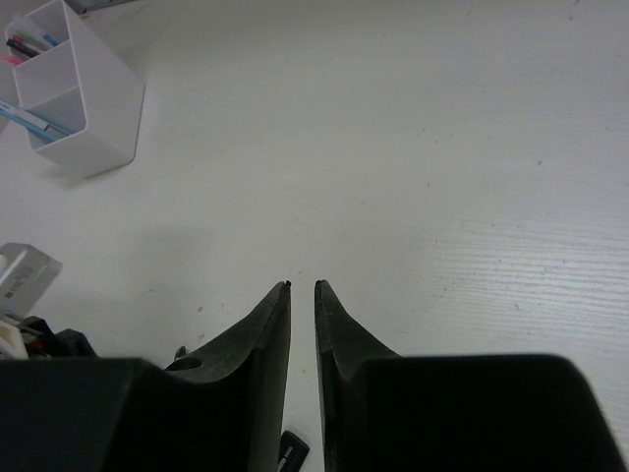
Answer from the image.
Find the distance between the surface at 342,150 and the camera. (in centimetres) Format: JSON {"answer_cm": 38.4}
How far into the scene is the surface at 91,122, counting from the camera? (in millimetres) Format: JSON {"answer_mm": 438}
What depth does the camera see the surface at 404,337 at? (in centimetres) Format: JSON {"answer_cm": 29.7}
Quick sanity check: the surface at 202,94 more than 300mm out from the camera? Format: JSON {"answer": true}
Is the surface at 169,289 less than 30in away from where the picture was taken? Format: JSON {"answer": true}
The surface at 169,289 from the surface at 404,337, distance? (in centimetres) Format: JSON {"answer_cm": 24.2}
